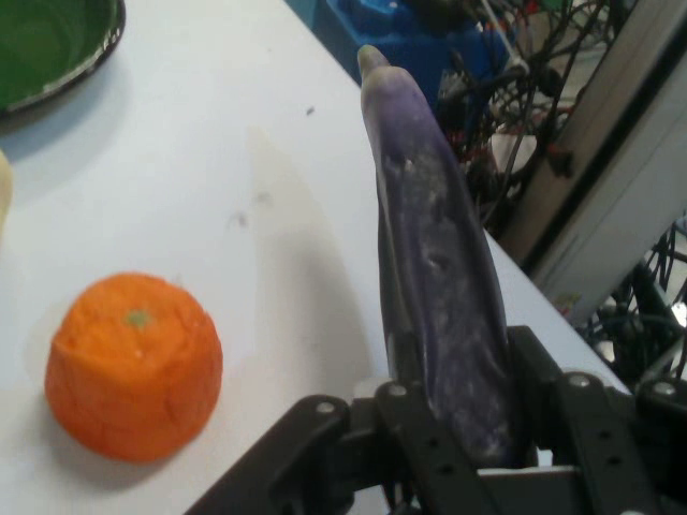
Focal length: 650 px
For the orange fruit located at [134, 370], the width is 6 centimeters.
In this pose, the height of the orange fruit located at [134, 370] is 5 centimeters.
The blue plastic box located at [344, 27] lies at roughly 97 centimeters from the camera.
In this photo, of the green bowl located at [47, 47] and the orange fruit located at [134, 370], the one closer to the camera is the orange fruit.
